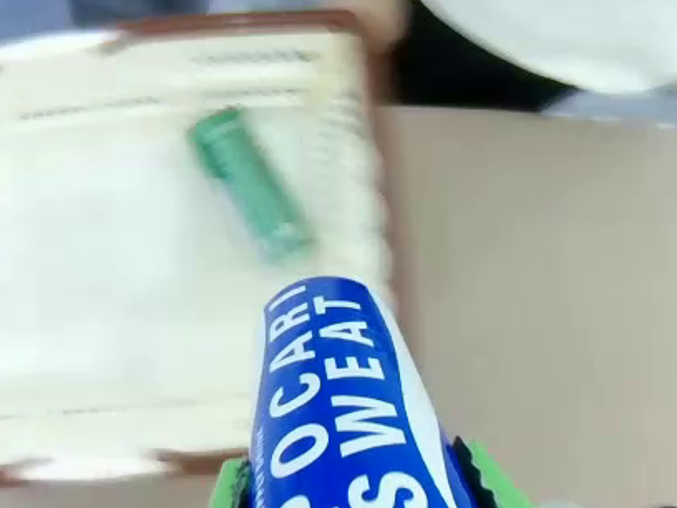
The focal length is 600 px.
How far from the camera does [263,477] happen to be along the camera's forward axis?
0.12 metres

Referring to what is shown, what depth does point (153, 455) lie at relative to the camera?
0.32m

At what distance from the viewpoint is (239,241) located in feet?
1.68

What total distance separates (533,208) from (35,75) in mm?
448

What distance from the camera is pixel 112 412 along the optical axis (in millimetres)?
464

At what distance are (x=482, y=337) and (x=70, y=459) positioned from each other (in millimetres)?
381

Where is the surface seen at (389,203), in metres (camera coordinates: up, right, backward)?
(0.029, 0.028, -0.338)

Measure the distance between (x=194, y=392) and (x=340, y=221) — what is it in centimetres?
19.4

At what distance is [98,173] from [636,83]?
46.6 cm

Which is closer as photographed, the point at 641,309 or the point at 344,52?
the point at 344,52

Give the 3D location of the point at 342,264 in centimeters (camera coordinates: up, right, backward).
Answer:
(-0.9, 0.4, -50.4)

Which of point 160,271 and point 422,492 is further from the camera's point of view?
point 160,271

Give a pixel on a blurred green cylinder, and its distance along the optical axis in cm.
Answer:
(248,183), 46.6 cm

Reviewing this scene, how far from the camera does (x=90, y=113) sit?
17.85 inches

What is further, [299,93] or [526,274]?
[526,274]

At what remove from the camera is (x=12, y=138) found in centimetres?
47.6

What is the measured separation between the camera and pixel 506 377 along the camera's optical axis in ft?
1.83

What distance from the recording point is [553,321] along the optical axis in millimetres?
569
